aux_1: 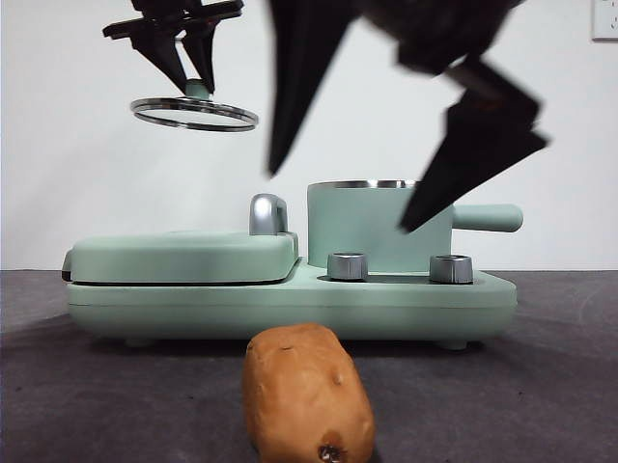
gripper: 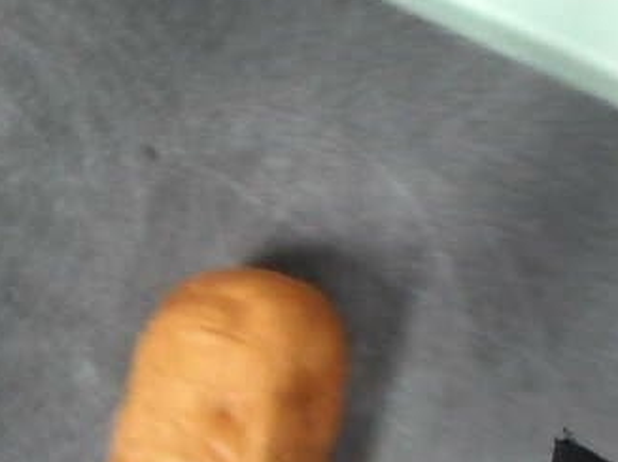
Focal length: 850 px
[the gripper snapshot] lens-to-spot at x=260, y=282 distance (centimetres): 20.3
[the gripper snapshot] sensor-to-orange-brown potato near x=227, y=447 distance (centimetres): 18.9
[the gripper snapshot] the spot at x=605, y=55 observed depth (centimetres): 17.4
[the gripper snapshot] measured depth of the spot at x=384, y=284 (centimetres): 23.3
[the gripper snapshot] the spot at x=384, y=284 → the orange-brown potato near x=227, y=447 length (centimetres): 6.8
